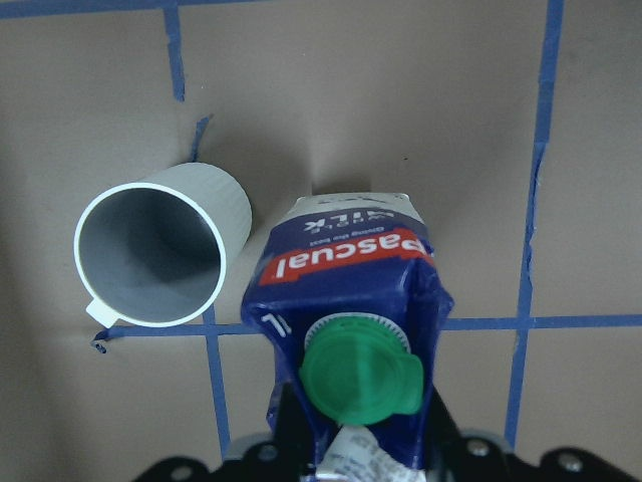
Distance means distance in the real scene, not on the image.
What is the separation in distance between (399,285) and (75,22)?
295mm

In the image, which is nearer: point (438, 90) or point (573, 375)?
point (438, 90)

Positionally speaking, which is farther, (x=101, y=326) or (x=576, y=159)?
(x=101, y=326)

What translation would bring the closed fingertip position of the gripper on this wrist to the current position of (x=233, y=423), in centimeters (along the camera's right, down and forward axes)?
(-8.8, 9.7, 23.7)

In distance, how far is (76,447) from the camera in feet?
1.35

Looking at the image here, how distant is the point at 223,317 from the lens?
14.48 inches

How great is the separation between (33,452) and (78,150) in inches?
11.08

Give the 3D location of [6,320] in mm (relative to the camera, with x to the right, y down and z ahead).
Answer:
(-256, 64, 375)

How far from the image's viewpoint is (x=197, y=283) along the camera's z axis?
308mm

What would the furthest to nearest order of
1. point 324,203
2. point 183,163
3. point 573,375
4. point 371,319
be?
point 573,375 → point 183,163 → point 324,203 → point 371,319

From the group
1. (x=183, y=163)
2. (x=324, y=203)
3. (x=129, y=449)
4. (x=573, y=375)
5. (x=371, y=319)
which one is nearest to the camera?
(x=371, y=319)

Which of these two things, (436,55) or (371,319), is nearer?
(371,319)

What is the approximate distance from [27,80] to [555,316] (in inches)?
16.37

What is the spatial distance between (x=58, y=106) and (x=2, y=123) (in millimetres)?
44

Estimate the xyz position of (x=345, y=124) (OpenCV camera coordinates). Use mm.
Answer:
(15, -80, 318)

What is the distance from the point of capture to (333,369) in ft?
0.43

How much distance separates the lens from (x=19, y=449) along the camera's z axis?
41.5 cm

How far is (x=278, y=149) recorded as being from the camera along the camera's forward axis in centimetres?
32.5

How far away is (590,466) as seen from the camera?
10.2 cm

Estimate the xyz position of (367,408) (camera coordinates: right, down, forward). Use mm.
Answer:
(13, 47, 131)

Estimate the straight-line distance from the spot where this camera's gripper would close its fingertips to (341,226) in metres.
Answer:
0.06

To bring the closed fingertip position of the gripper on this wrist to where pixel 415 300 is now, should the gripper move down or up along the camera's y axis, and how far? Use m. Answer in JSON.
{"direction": "up", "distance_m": 0.040}

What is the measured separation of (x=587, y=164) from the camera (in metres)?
0.32

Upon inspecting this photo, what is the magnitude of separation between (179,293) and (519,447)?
12.18 inches

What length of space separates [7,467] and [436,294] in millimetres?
470

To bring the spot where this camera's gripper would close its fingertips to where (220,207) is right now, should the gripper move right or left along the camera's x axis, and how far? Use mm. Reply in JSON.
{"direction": "left", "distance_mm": 71}

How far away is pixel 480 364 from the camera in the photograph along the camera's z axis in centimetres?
37.1
